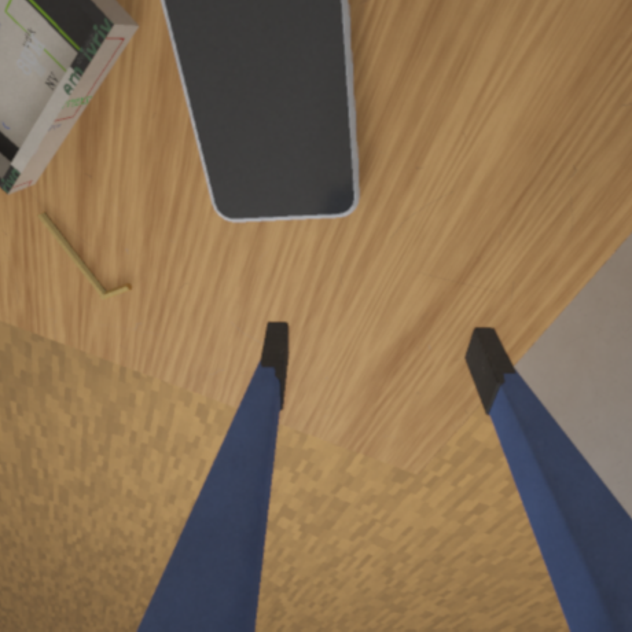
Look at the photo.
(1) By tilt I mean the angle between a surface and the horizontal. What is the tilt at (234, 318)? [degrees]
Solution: 0°.
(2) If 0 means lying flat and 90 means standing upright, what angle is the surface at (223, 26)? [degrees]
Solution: 0°.
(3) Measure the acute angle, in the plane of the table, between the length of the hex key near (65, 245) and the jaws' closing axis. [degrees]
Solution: 64°.
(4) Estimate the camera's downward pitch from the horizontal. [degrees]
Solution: 54°.
